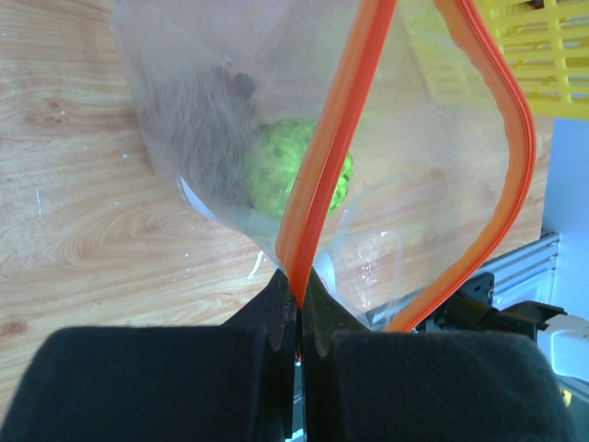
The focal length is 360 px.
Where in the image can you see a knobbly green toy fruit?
[277,169]

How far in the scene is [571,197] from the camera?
2.146 ft

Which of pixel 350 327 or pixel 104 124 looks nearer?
pixel 350 327

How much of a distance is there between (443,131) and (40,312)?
18.69 inches

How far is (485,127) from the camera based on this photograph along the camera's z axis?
50.6cm

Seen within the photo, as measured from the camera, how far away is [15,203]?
26.4cm

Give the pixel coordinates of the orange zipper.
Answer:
(331,138)

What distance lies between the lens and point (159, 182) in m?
0.310

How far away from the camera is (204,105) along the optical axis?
30.7cm

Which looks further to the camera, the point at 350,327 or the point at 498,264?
the point at 498,264

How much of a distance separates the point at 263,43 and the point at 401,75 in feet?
0.570

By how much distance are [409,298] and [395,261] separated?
0.069 meters

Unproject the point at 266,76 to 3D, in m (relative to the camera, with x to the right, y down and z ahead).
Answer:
(-0.031, -0.136, 0.330)

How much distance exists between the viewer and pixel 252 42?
12.49 inches

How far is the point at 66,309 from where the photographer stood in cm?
29.7

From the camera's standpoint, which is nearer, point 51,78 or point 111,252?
point 51,78

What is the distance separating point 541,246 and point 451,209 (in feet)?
0.960

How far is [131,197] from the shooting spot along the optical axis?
30.2cm

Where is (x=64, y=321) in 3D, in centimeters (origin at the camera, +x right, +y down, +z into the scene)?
(-19.8, 8.2, 29.8)
